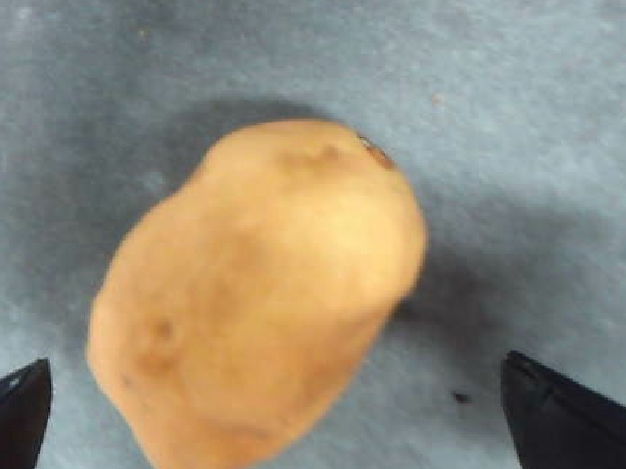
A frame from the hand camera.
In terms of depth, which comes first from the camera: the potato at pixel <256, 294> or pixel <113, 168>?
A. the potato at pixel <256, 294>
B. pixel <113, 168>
A.
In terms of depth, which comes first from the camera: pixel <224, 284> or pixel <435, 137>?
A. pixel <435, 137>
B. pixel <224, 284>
B.
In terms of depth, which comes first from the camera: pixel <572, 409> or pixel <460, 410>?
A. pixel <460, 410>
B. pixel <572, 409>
B.
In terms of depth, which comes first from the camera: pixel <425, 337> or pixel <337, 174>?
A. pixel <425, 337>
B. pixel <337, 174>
B.
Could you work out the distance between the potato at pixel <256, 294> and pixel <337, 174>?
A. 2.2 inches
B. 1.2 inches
B.
